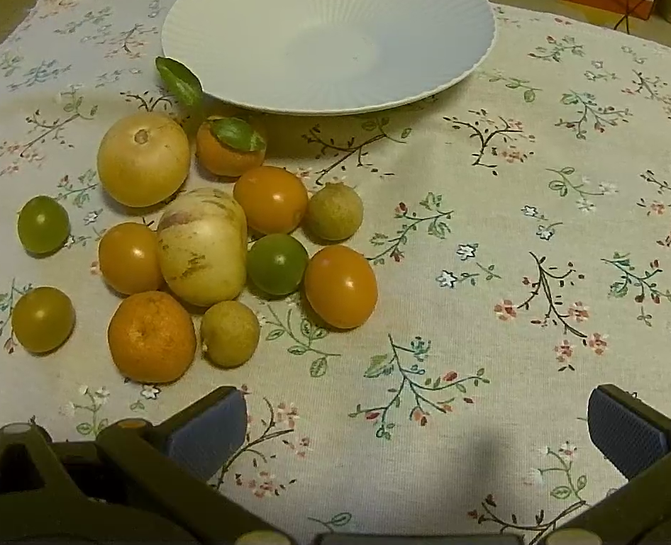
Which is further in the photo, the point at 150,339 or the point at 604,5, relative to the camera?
the point at 604,5

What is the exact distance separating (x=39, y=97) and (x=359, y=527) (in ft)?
1.11

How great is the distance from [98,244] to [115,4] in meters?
0.27

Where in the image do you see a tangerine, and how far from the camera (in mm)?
(151, 336), 201 mm

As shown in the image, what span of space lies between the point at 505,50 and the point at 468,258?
189 millimetres

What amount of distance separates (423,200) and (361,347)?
0.09 meters

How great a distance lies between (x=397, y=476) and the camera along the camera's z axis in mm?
192

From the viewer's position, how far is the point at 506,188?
0.27 m

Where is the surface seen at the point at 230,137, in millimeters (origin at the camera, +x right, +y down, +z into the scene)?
(-54, -67, 258)

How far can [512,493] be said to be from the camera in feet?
0.60

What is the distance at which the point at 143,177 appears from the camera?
9.85 inches

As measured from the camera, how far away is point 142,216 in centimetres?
27.2

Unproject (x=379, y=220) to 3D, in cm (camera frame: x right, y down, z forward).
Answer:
(2.2, -2.6, 26.5)

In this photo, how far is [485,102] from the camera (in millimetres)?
306

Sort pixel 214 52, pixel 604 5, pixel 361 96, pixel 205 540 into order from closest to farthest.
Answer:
pixel 205 540 → pixel 361 96 → pixel 214 52 → pixel 604 5

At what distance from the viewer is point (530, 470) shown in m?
0.19

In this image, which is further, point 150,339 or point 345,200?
point 345,200

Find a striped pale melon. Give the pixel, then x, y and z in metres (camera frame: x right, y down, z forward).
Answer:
[201, 256], at (-0.054, -0.006, 0.207)

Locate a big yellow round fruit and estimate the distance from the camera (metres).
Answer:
[143, 159], 0.248 metres

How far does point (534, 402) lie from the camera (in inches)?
7.98

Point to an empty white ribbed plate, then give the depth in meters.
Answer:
[406,23], 0.337 meters
